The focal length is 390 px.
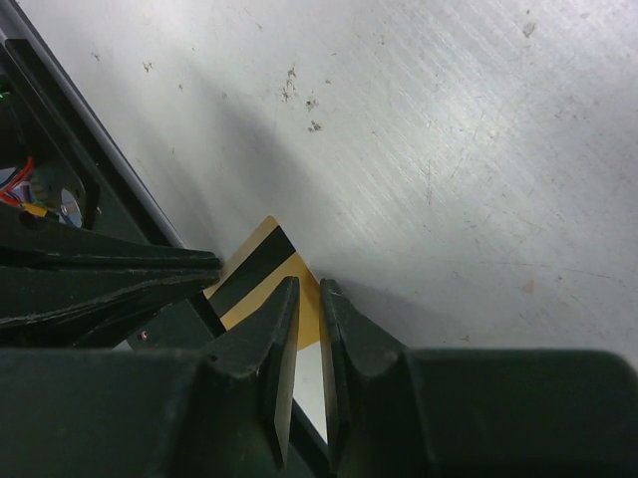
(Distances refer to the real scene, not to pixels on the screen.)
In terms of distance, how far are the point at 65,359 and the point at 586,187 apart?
0.10m

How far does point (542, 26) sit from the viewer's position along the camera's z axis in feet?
0.27

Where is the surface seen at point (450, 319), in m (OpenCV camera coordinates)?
(0.041, 0.025, 0.121)

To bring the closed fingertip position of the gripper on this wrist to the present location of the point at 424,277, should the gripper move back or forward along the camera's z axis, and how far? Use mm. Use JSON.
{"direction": "back", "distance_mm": 27}

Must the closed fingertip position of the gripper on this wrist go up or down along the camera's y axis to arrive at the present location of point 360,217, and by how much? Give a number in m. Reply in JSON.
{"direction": "up", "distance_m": 0.025}

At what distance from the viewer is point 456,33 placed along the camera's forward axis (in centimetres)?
9.2

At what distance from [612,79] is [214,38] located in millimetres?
126

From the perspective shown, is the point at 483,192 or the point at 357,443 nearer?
the point at 357,443

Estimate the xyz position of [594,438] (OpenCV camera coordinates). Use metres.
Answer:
(0.021, 0.015, 0.029)

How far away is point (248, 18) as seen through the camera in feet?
0.43

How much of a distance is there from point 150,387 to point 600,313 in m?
0.10

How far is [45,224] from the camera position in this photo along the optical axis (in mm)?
140

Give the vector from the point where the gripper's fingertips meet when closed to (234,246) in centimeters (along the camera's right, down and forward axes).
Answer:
(-3.5, -1.5, 3.4)

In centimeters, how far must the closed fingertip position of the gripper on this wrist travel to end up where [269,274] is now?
3.0

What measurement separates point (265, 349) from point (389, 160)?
0.216 feet

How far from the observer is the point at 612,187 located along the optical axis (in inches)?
3.27

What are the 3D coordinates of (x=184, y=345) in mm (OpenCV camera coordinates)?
(-87, 71, 258)

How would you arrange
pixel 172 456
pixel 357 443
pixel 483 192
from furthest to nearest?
1. pixel 483 192
2. pixel 357 443
3. pixel 172 456

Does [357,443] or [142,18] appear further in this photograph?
[142,18]

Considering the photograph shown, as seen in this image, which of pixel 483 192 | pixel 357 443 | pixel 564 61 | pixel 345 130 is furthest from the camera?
pixel 345 130

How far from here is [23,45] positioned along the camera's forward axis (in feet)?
0.90

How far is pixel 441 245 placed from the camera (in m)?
0.11

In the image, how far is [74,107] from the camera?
0.889ft

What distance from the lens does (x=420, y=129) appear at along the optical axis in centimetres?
10.6

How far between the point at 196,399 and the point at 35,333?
0.14 m

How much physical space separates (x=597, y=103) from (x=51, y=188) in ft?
1.13
